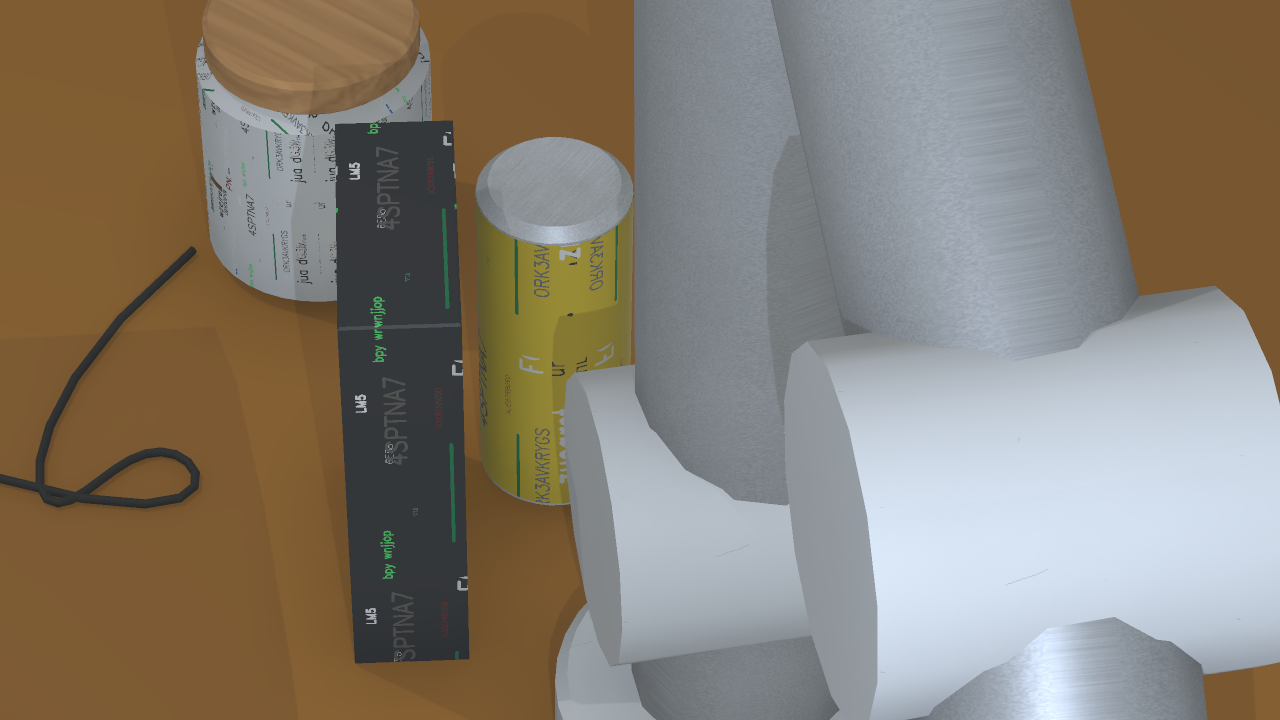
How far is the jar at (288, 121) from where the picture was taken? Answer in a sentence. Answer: The jar at (288, 121) sits 1.45 m from the camera.
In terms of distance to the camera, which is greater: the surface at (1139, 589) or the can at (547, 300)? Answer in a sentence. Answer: Of the pair the surface at (1139, 589) and the can at (547, 300), the one farther out is the can at (547, 300).
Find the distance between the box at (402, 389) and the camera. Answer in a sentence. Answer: The box at (402, 389) lies at roughly 1.29 m from the camera.
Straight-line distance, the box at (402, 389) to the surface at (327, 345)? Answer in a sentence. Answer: The direct distance between the box at (402, 389) and the surface at (327, 345) works out to 0.21 m.
